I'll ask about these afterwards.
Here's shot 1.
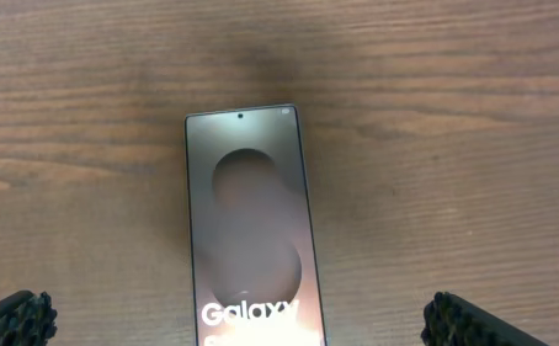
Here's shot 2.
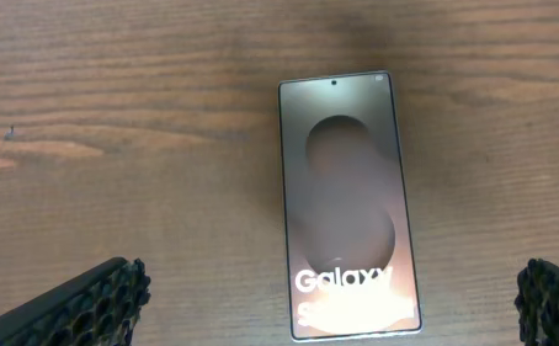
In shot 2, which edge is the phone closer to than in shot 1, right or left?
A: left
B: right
B
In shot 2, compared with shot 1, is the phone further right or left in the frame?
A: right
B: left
A
